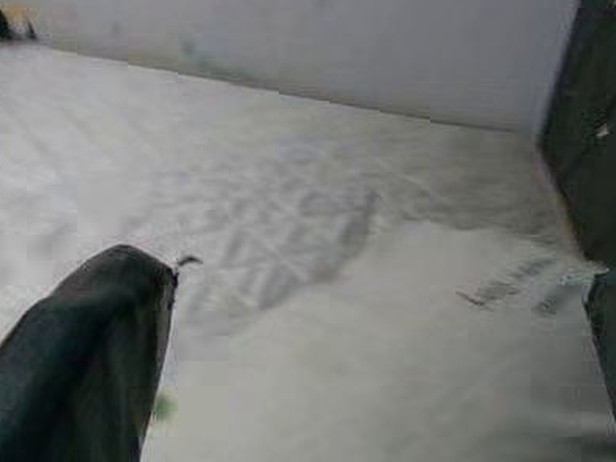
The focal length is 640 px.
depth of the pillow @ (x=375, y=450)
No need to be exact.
The depth is 15 in.

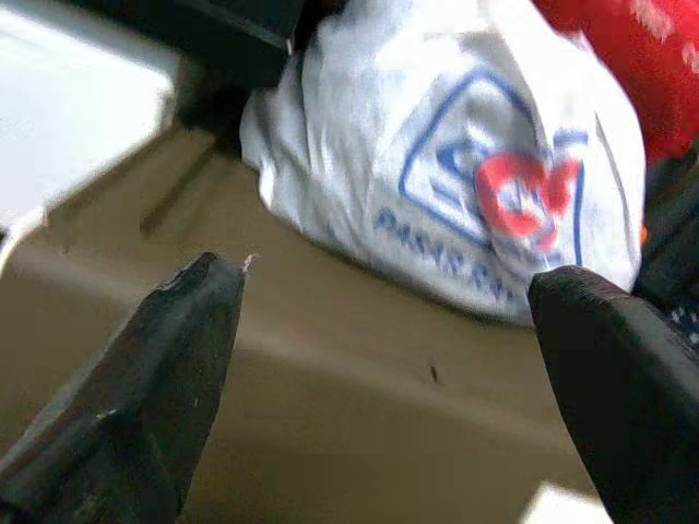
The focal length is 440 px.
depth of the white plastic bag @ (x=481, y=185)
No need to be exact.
The depth is 11 in.

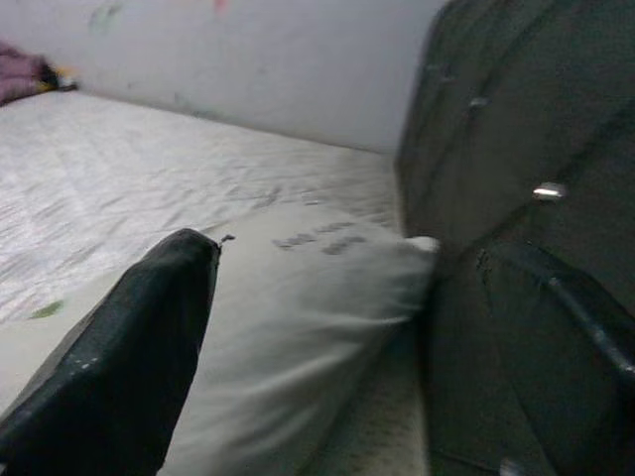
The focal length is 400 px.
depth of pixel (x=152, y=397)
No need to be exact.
The depth is 3 in.

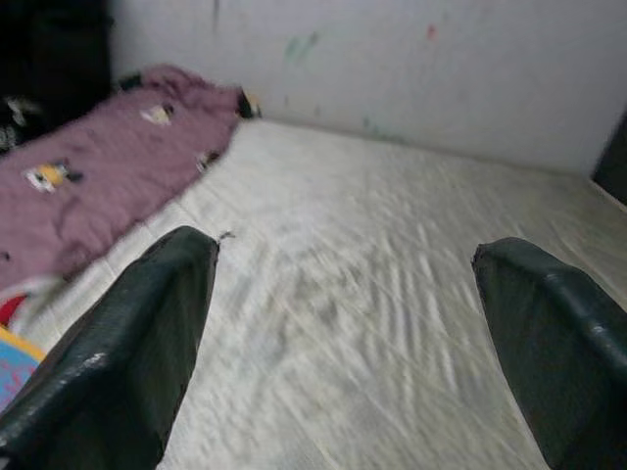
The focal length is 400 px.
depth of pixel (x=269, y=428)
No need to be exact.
The depth is 18 in.

